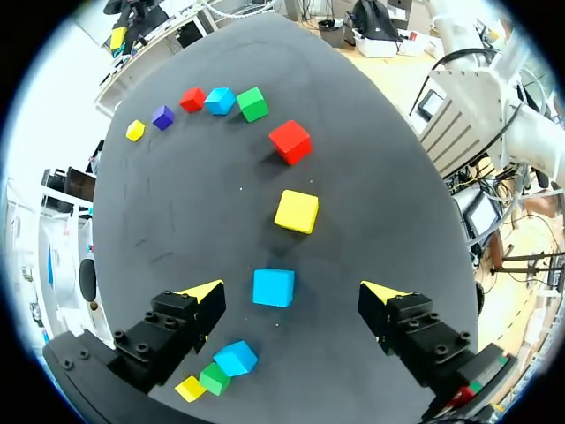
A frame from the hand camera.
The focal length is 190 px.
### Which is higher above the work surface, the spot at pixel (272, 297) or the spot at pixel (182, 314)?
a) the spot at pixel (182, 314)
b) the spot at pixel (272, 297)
a) the spot at pixel (182, 314)

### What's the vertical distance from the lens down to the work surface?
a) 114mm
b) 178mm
b) 178mm

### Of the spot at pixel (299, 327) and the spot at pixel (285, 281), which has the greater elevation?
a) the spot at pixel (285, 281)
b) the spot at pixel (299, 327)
a) the spot at pixel (285, 281)

